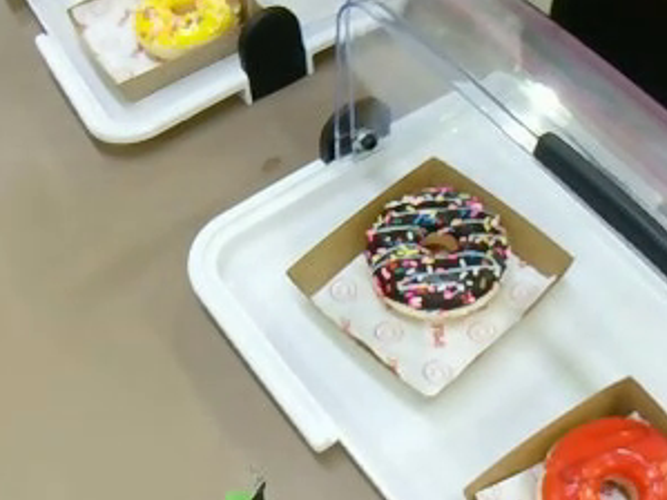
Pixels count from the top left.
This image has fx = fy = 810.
**Question:** quick check: pixel (166, 320) or the red donut @ (612, 492) closer to cam? Tell me briefly.
**Answer:** That's the red donut @ (612, 492).

**Question:** quick check: pixel (656, 110) or pixel (329, 338) closer to cam? Tell me briefly.
**Answer:** That's pixel (656, 110).

**Question:** quick check: pixel (518, 157) or the dark sprinkled donut @ (438, 248) closer to cam? Tell me briefly.
**Answer:** That's the dark sprinkled donut @ (438, 248).

**Question:** Checking: how far is pixel (130, 438) from my camera right now? Tell me briefly.
**Answer:** Pixel (130, 438) sits about 49.7 cm away.

**Question:** please estimate depth for pixel (139, 351)
Tell me briefly.
**Answer:** The depth is 53.3 cm.

**Question:** quick q: pixel (72, 405) under 20 cm from the cam? Write 1 for yes and 0 for no.
**Answer:** 0

**Question:** How far is pixel (130, 438) away from the red donut @ (612, 492)? Tell me briefly.
**Answer:** About 29.7 cm, straight-line.

